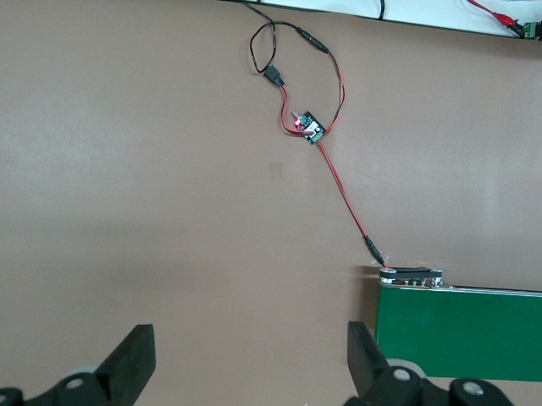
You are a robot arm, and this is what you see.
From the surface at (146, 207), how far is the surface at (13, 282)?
26.2 cm

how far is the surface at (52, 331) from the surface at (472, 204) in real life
79.1 cm

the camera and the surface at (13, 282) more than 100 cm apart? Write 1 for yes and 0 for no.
0

